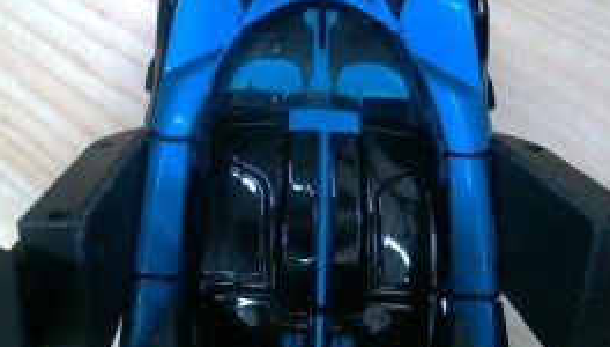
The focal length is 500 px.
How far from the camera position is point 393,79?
8.9 centimetres

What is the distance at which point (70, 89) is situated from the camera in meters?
0.137

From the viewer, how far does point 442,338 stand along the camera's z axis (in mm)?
81

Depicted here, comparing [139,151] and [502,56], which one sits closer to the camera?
[139,151]

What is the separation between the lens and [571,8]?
0.514 ft

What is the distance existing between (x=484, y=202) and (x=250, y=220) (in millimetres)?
39

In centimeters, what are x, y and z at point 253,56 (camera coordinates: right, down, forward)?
(-0.9, -2.1, 8.9)

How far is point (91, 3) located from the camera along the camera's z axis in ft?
0.471

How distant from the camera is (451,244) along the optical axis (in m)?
0.084

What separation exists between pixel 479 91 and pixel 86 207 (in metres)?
0.067

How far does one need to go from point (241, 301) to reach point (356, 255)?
0.020m

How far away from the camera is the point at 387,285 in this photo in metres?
0.081

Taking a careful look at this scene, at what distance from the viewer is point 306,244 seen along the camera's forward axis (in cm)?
8.0

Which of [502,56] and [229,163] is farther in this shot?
[502,56]

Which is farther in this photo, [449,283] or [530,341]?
[530,341]

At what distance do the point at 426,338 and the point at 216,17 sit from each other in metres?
0.064

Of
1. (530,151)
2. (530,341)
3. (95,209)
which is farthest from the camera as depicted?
(530,341)

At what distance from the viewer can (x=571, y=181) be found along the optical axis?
0.254ft

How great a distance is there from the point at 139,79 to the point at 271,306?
0.285ft

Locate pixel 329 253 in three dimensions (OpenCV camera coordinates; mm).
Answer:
(3, 12, 80)

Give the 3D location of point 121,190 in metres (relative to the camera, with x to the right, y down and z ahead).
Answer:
(-0.028, 0.003, 0.075)

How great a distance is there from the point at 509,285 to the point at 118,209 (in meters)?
0.063

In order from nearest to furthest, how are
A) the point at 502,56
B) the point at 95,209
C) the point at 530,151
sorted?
the point at 95,209, the point at 530,151, the point at 502,56
